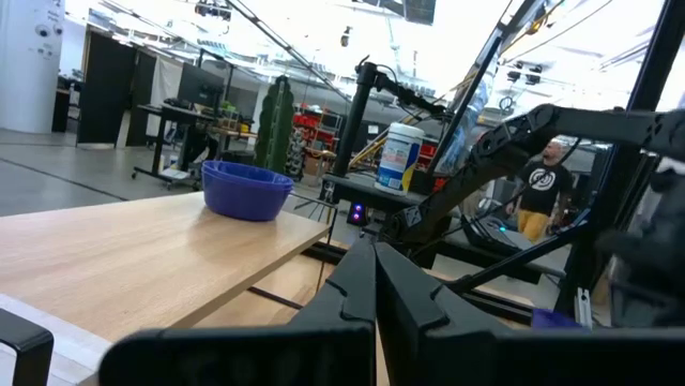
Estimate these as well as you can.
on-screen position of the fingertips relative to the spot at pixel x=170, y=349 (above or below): Above
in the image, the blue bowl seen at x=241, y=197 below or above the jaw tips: Above
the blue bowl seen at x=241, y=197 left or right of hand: Left
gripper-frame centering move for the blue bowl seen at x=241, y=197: 14.1 centimeters to the left, 9.3 centimeters down
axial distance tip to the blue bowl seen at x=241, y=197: 30.7 centimeters
